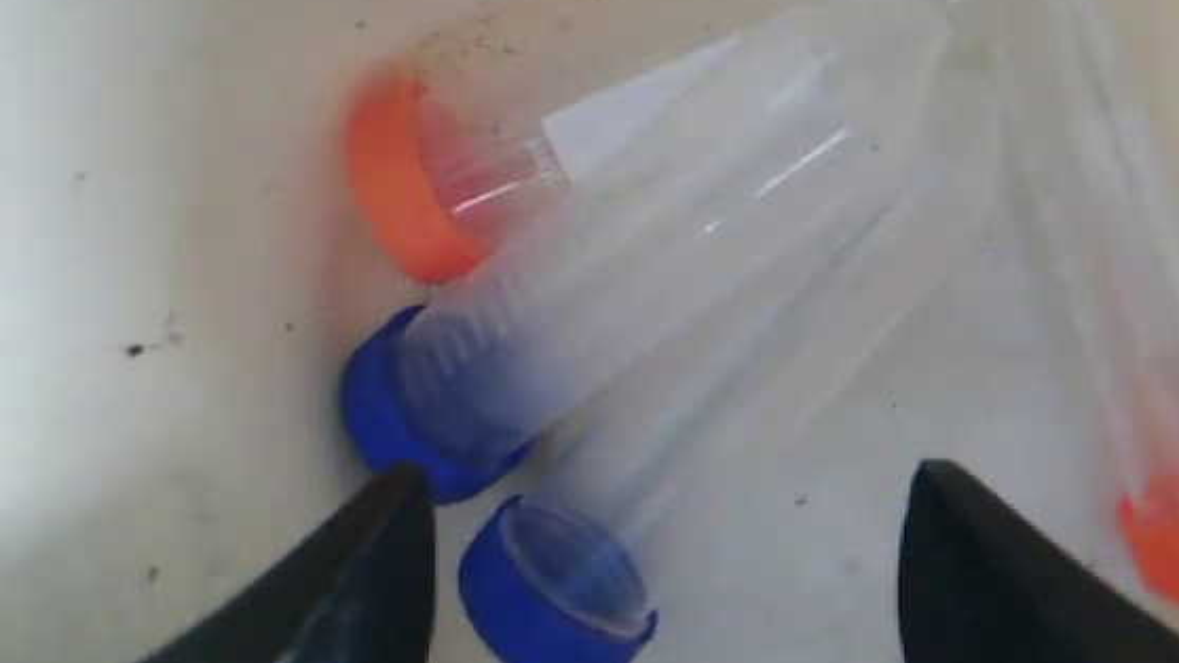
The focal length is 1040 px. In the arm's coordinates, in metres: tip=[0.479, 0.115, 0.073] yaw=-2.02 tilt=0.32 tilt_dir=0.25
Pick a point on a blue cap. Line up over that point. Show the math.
Blue cap: at (546, 645)
Where the gripper would land: (738, 406)
Gap right in the picture ≈ -0.026 m
Gap up in the picture ≈ -0.035 m
Picture right, in the arm's axes = (cos(yaw), sin(yaw)) = (cos(-2.02), sin(-2.02)) = (-0.434, -0.901)
Picture up, in the arm's axes = (-sin(yaw), cos(yaw)) = (0.901, -0.434)
Move = gap right × picture right + gap up × picture up = -0.026 × (-0.434, -0.901) + (-0.035) × (0.901, -0.434) = (-0.020, 0.039) m
Goal = tip + move = (0.479, 0.115) + (-0.020, 0.039) = (0.459, 0.154) m
Length of the move = √((-0.020)² + 0.039²) = 0.044 m
Lined up before moving (within 0.02 m)? 0.044 ≥ 0.02, so no
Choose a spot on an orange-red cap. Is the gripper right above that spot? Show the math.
Orange-red cap: at (410, 222)
Where the gripper would land: (738, 406)
Gap right in the picture ≈ -0.053 m
Gap up in the picture ≈ 0.032 m
Picture right, in the arm's axes = (cos(yaw), sin(yaw)) = (cos(-2.02), sin(-2.02)) = (-0.434, -0.901)
Picture up, in the arm's axes = (-sin(yaw), cos(yaw)) = (0.901, -0.434)
Move = gap right × picture right + gap up × picture up = -0.053 × (-0.434, -0.901) + 0.032 × (0.901, -0.434) = (0.052, 0.034) m
Goal = tip + move = (0.479, 0.115) + (0.052, 0.034) = (0.531, 0.149) m
Length of the move = √(0.052² + 0.034²) = 0.062 m
Lined up (within 0.02 m)? 0.062 ≥ 0.02, so no
